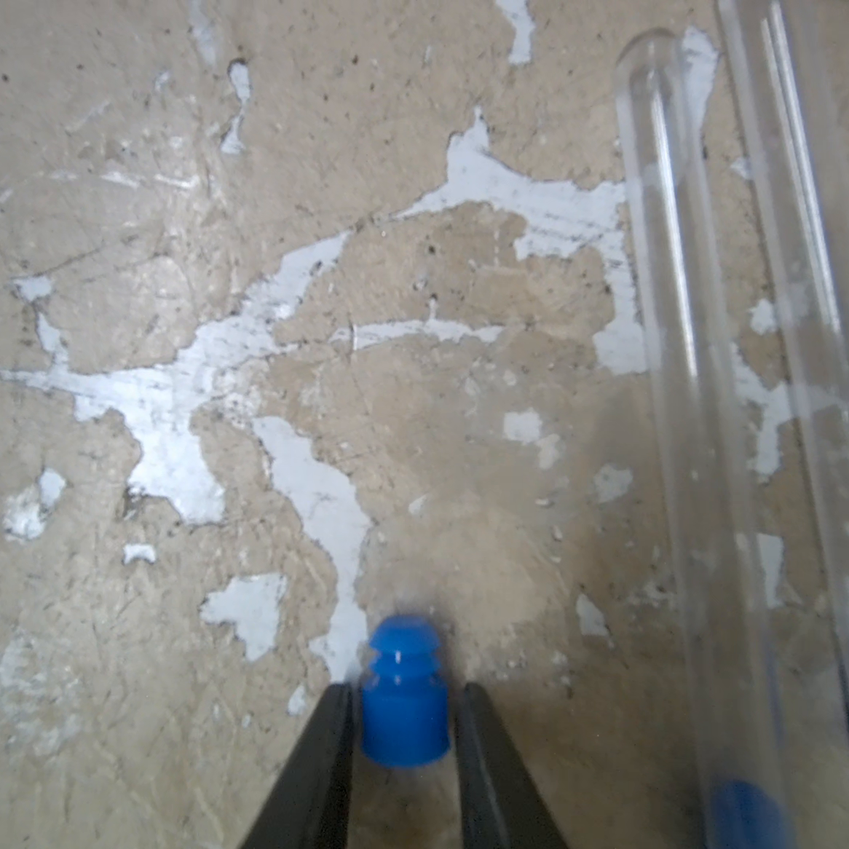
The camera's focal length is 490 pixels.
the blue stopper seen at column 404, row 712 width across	0.6 in
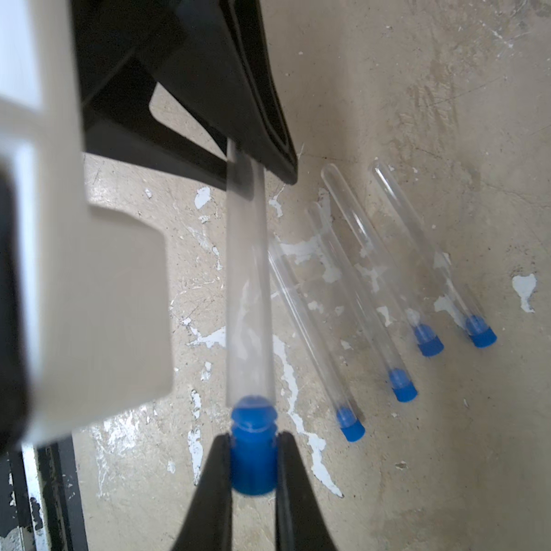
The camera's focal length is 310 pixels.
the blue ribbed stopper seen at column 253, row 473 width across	0.5 in
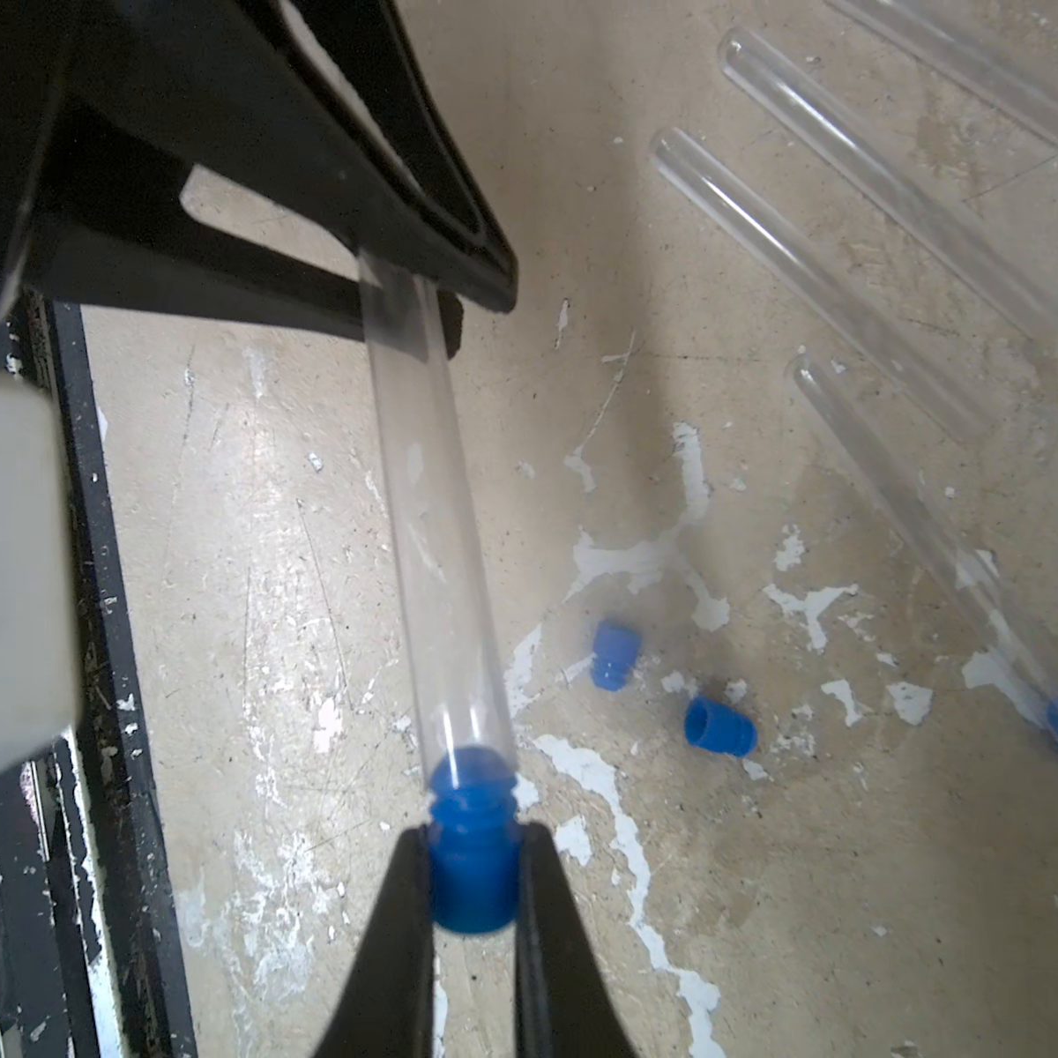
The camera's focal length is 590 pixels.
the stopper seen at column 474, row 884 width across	0.5 in
